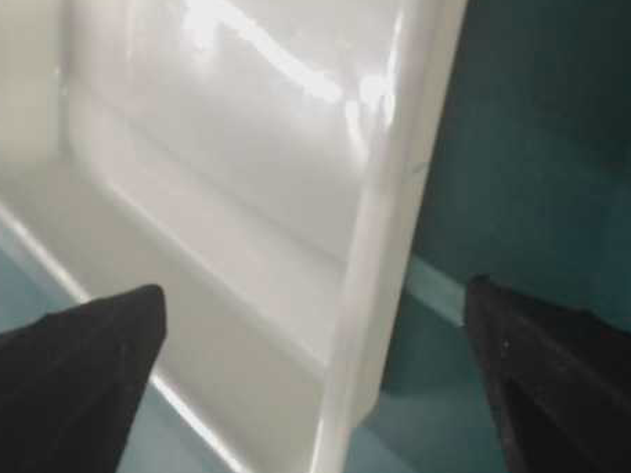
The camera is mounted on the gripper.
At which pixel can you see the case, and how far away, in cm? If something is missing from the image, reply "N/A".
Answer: [208, 174], 33.9 centimeters
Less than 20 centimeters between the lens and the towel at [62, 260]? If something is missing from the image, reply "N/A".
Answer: N/A
